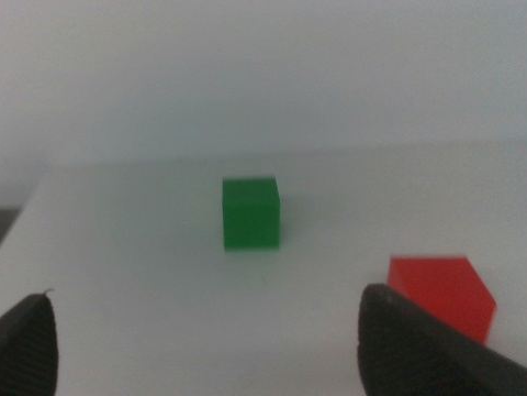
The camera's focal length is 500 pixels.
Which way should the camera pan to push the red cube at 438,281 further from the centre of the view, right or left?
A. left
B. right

A.

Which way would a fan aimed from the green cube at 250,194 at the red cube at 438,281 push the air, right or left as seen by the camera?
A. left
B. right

B.

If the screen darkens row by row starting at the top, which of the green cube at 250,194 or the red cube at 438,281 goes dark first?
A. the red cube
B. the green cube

B.

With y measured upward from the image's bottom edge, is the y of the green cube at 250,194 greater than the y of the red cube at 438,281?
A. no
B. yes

B.

